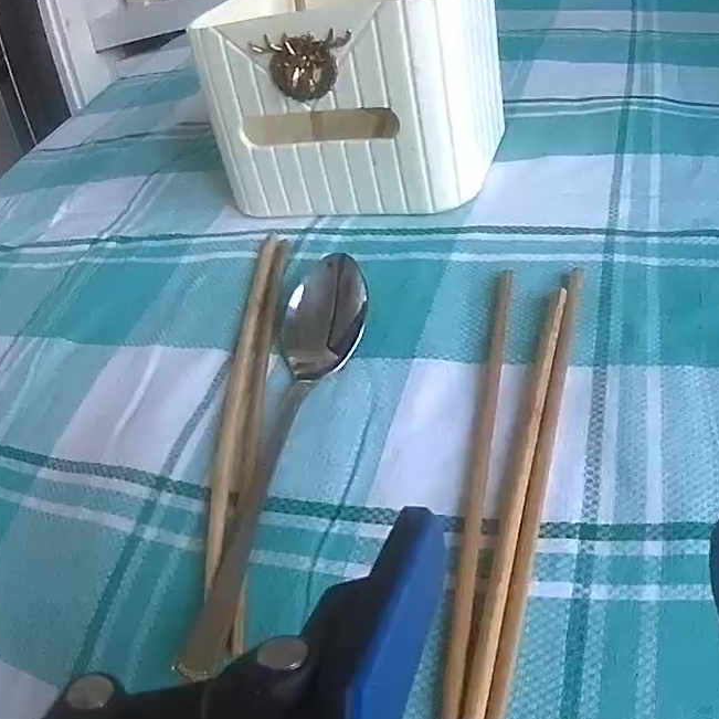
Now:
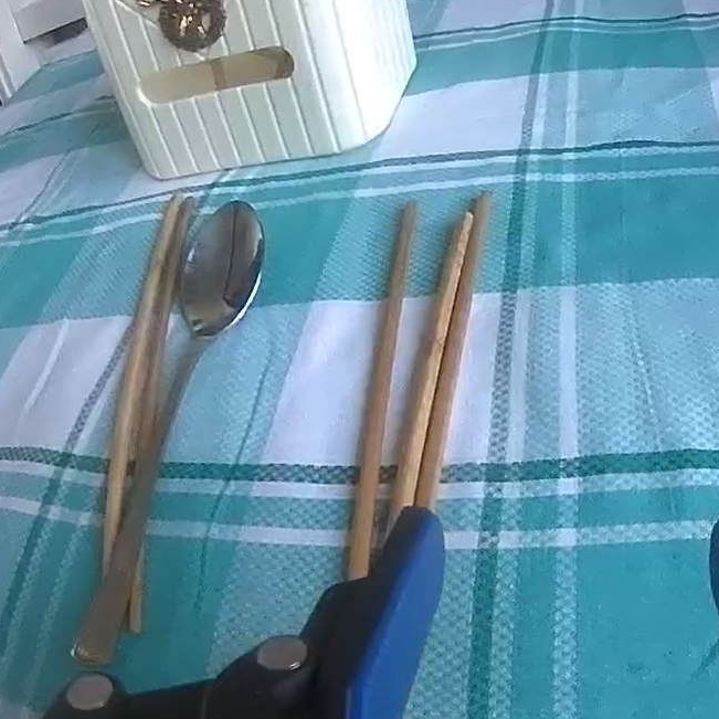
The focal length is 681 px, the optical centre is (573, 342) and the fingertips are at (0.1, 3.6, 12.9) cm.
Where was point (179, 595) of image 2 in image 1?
[281, 623]
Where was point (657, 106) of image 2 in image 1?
out of view
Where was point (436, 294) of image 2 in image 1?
[533, 364]
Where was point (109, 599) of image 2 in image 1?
[212, 621]
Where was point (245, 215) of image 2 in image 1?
[349, 269]
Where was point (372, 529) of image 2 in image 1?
[476, 576]
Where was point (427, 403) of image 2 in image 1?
[527, 465]
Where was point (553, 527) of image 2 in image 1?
[639, 583]
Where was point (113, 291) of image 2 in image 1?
[207, 323]
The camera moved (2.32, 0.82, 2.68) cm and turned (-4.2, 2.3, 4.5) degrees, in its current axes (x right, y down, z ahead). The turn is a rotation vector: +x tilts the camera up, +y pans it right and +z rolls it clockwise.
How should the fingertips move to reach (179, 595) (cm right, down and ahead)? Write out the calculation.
Same point in image 1: (281, 623)
Lens distortion: too large to triangulate
Depth by eye ≈ 17.0 cm
Right of the camera ≈ -11.9 cm
Down from the camera ≈ 7.6 cm
From the fingertips = (right, down, depth) − fingertips = (-11.9, 7.6, 17.0) − (0.1, 3.6, 12.9) = (-12.0, 4.0, 4.1) cm
Between the fingers? no
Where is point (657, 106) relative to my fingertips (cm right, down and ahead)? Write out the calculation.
Same point in image 1: out of view, so can't triangulate
Depth by eye ≈ 33.8 cm
Right of the camera ≈ 4.4 cm
Down from the camera ≈ -12.3 cm
From the fingertips = (right, down, depth) − fingertips = (4.4, -12.3, 33.8) − (0.1, 3.6, 12.9) = (4.3, -15.9, 20.9) cm
Between the fingers? no
